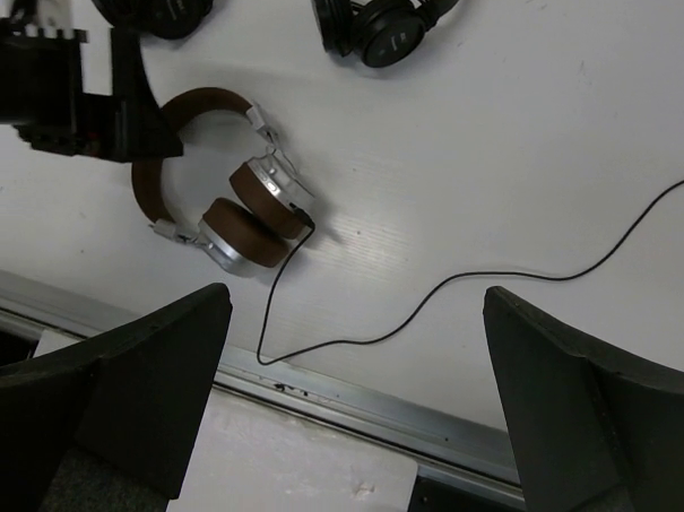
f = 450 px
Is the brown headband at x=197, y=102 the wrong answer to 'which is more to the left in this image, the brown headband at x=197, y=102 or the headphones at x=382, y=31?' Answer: no
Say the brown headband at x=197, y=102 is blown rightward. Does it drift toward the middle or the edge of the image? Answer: the middle
